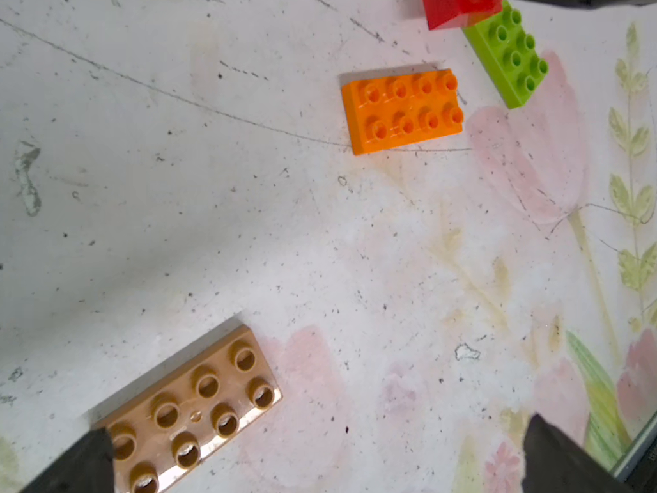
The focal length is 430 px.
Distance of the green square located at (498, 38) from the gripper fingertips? About 22.1 cm.
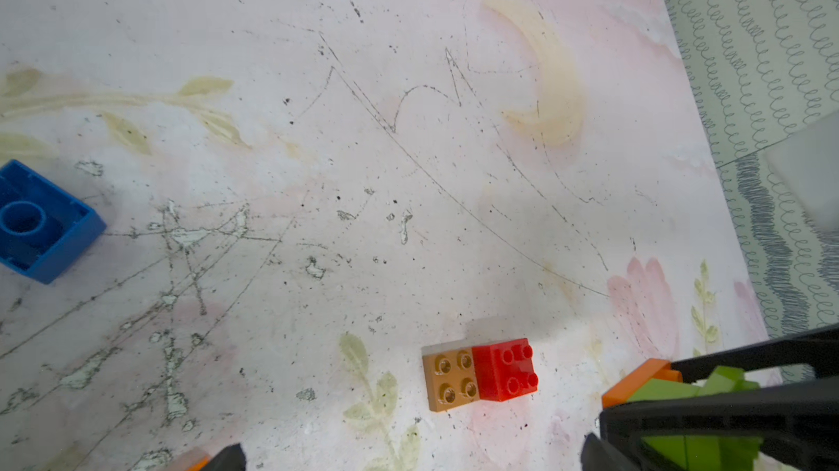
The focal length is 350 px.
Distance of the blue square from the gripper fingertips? About 17.4 cm.
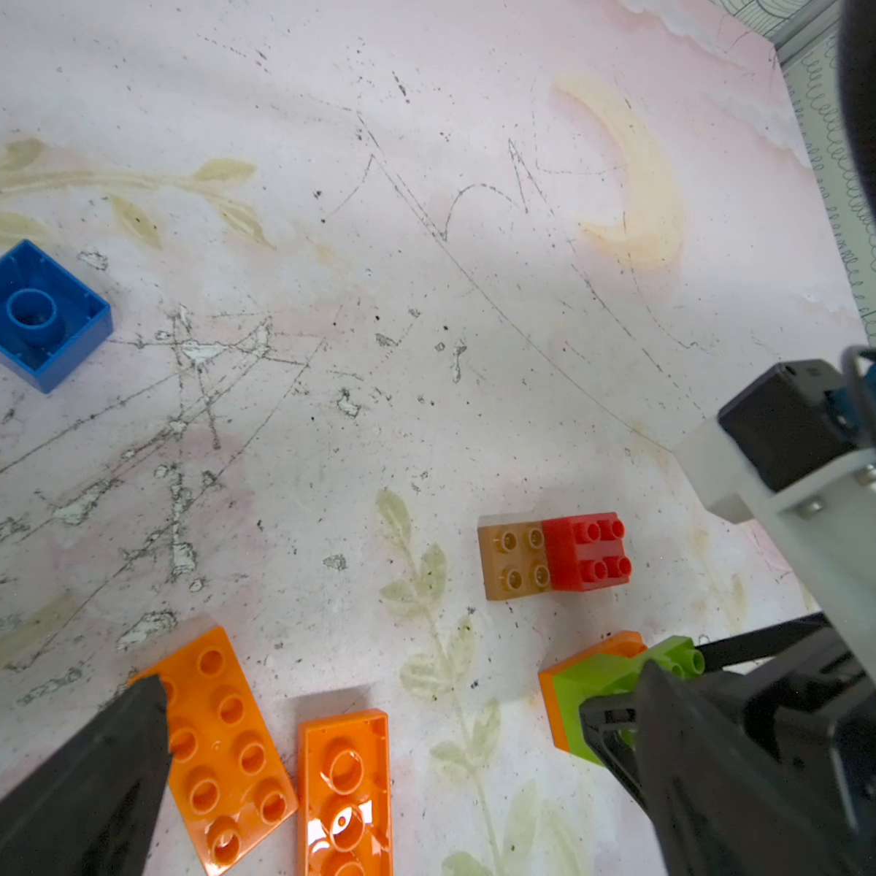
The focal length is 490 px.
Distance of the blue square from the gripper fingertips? About 16.3 cm.
